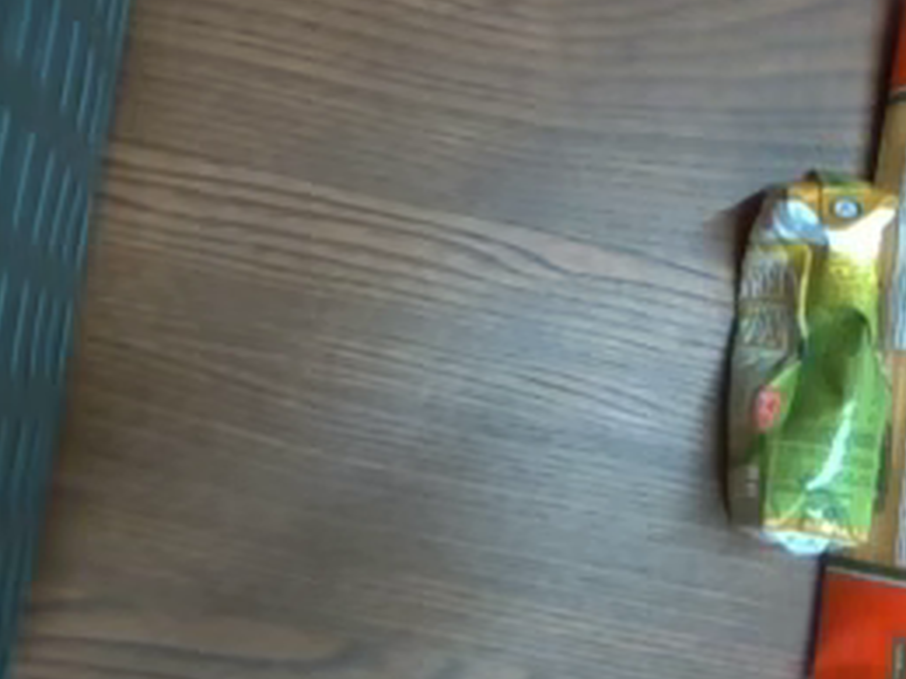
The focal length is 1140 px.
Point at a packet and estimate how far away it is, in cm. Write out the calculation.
Position in the image: (809, 390)
Edge pixels: (802, 551), (815, 177)
Size in the image = √((815 − 802)² + (551 − 177)²) = 374 px
Physical size ≈ 12.8 cm
Distance = focal length × physical size ÷ size in the image = 1140 × 12.8 ÷ 374 = 39.0 cm
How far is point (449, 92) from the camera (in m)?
0.439
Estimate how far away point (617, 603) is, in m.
0.429
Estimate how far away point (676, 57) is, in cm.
45.0
